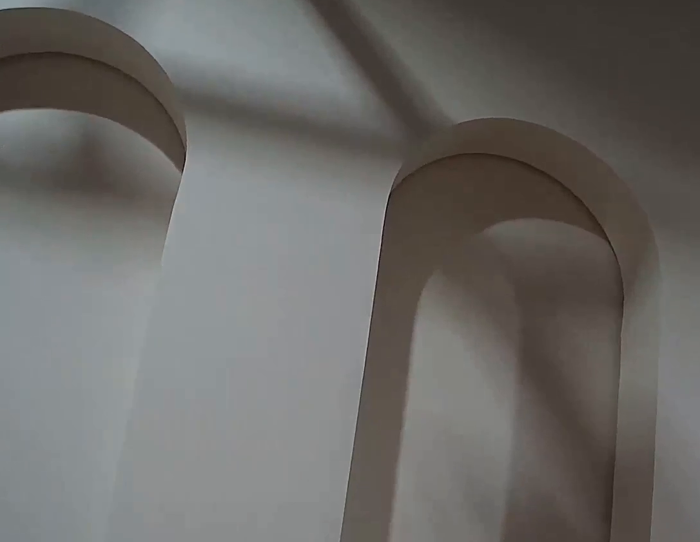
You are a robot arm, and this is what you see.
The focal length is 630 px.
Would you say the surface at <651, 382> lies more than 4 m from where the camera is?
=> no
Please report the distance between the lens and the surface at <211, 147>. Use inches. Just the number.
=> 61.5
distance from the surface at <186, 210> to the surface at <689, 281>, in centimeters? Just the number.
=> 135.6
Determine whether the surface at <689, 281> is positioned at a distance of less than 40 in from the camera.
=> no
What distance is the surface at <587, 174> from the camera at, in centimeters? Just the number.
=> 186.1
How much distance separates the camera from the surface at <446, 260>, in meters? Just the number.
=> 1.799
